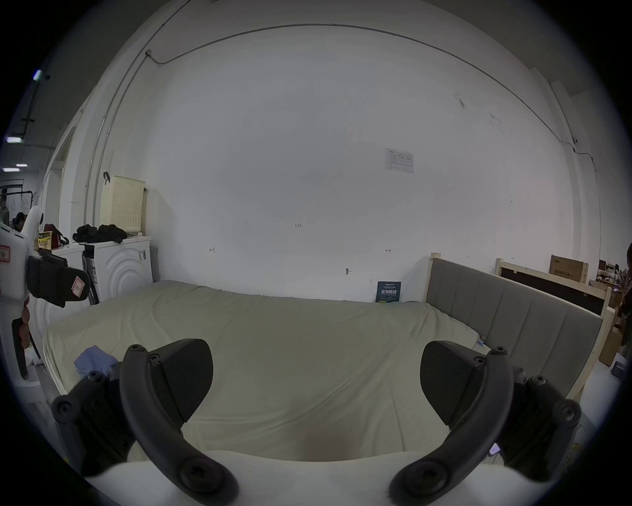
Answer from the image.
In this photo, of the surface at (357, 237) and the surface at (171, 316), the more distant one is the surface at (357, 237).
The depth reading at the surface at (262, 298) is 43.4 inches.
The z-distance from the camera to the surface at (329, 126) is 43.9 inches.
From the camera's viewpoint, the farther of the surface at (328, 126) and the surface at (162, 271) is the surface at (162, 271).
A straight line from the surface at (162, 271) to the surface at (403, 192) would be 80.5 inches long.
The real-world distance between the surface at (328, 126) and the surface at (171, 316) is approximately 58.5 inches.
